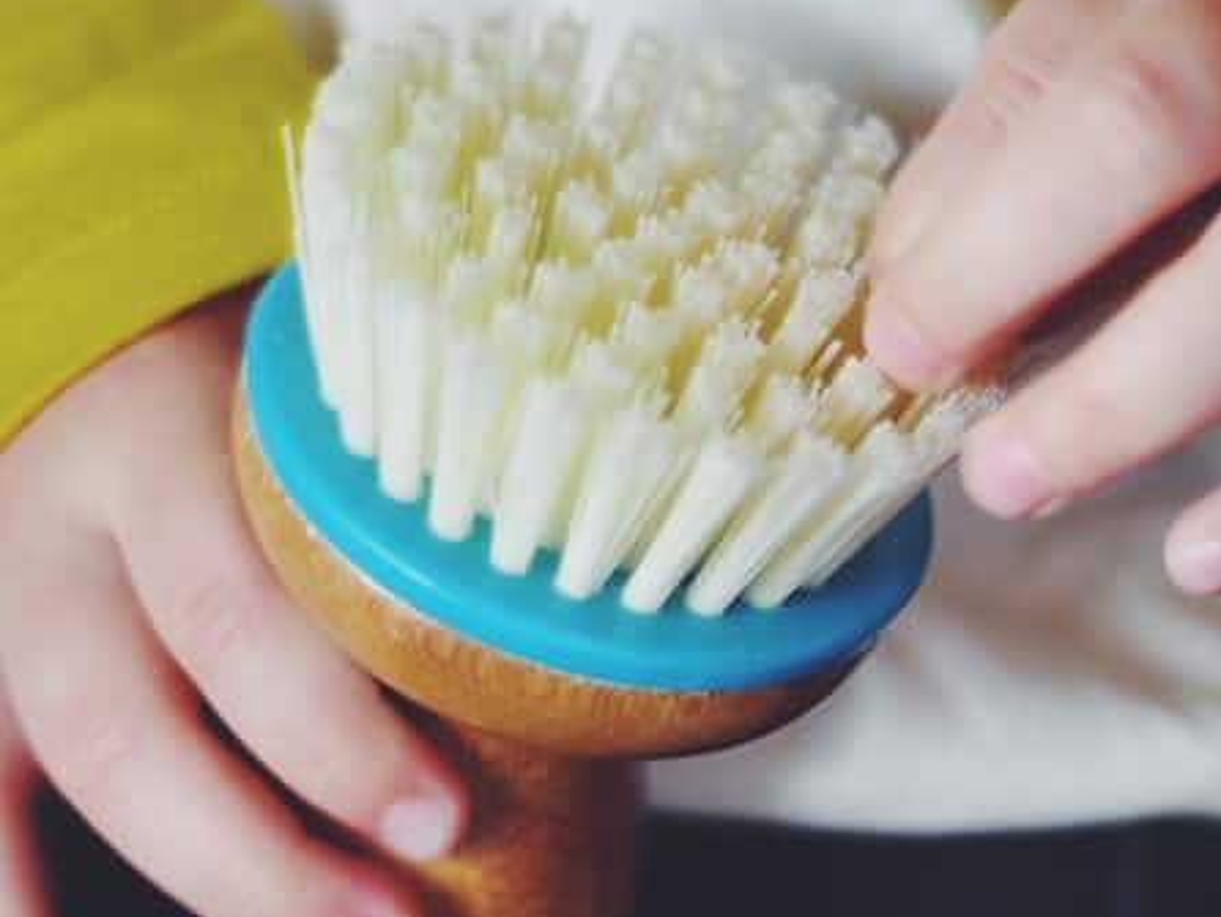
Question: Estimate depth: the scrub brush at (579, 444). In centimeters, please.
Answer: Close to 29.4 cm.

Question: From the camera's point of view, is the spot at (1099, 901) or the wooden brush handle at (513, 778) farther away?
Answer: The more distant is the spot at (1099, 901).

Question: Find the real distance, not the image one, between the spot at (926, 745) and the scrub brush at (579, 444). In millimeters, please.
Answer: About 115 mm, straight-line.

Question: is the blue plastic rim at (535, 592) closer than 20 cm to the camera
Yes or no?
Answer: No.

